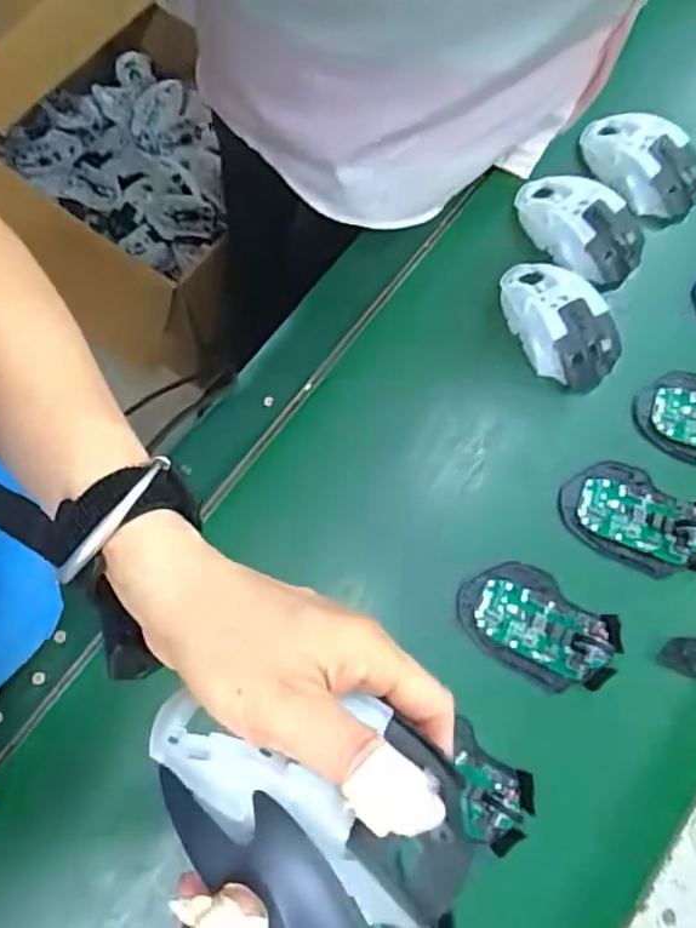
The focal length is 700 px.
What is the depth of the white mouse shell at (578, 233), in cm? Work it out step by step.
Endpoints: (526, 182), (635, 271)
Real size ≈ 12.0 cm
Size in the image = √((635 − 526)² + (271 − 182)²) = 141 px
Depth = focal length × real size ÷ size in the image = 700 × 12.0 ÷ 141 = 59.6 cm
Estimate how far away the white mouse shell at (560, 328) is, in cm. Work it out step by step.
Endpoints: (518, 264), (594, 388)
Real size ≈ 12.0 cm
Size in the image = √((594 − 518)² + (388 − 264)²) = 145 px
Depth = focal length × real size ÷ size in the image = 700 × 12.0 ÷ 145 = 57.9 cm
